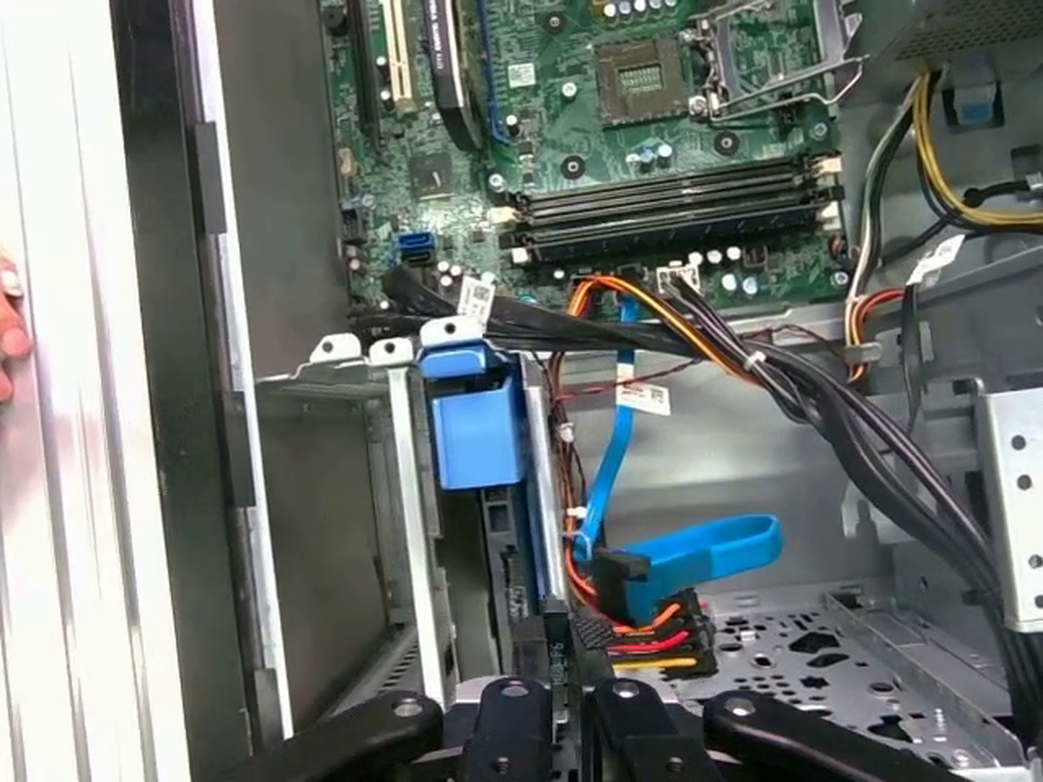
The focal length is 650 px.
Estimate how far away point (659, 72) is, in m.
0.317
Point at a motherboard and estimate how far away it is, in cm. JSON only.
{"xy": [530, 145], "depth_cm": 32.2}
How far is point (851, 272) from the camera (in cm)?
30.2
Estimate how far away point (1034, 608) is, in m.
0.161
